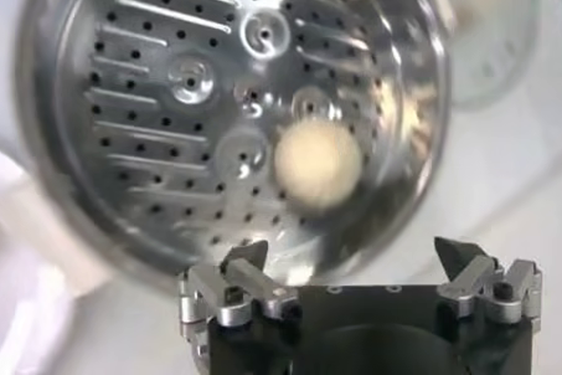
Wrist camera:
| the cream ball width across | 7.2 cm. |
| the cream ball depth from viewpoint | 31.9 cm. |
